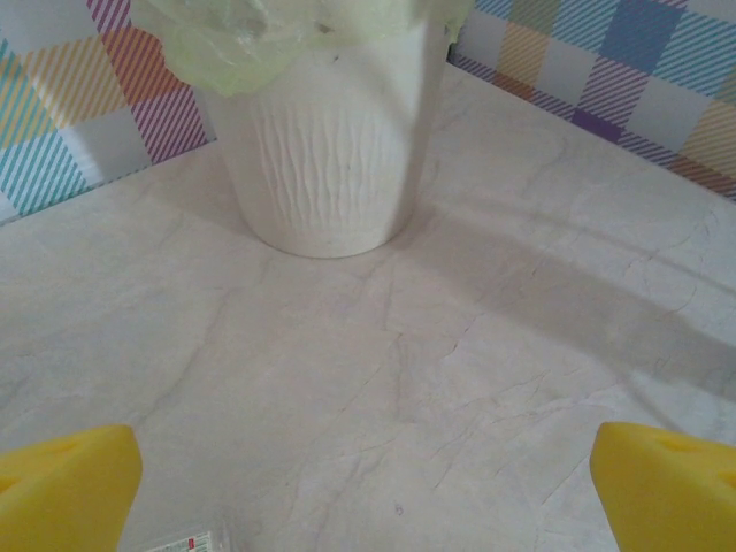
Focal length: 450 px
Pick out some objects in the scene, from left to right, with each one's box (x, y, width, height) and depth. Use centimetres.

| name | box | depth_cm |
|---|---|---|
| green plastic bag | [131, 0, 342, 97] | 30.2 |
| white trash bin | [206, 17, 244, 241] | 39.7 |

